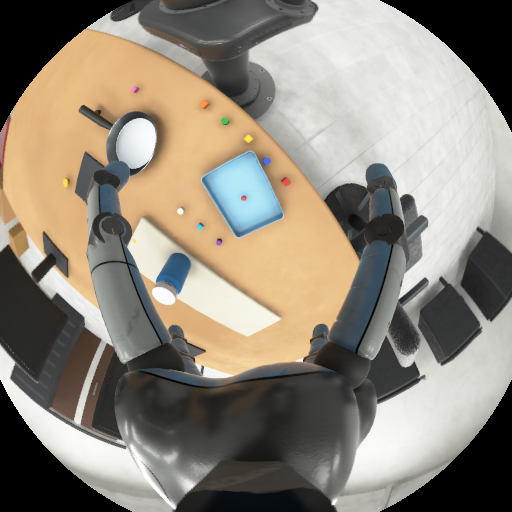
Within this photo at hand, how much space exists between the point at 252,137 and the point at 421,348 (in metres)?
4.748

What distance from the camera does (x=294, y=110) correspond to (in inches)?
30.32

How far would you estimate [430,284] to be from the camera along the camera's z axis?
182.5cm

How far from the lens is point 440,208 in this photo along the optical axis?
3.569 feet

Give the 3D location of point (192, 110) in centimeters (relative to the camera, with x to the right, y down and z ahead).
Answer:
(-12.9, -29.5, 24.2)

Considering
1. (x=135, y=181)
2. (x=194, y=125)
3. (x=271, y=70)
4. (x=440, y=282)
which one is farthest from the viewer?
(x=440, y=282)

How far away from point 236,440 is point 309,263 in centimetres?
47.7

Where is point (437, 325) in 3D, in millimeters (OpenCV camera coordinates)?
(2800, 1072, 1400)

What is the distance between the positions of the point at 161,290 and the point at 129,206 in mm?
240

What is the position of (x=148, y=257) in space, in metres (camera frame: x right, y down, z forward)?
(-0.300, 0.004, 0.414)

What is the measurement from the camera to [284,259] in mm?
456

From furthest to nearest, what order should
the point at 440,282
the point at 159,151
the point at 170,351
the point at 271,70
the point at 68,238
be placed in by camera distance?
the point at 440,282 → the point at 271,70 → the point at 68,238 → the point at 159,151 → the point at 170,351

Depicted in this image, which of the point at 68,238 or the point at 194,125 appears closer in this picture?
the point at 194,125

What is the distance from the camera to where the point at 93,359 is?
2074 millimetres

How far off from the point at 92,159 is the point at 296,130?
3.446 feet

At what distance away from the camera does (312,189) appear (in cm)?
35.2

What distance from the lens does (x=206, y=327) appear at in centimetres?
63.1

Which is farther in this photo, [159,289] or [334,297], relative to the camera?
[334,297]

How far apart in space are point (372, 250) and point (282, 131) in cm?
111.7

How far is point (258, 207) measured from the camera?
372 mm

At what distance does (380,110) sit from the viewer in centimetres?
68.5

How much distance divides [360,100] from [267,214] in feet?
4.064

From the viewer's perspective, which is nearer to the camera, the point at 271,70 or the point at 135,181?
the point at 135,181
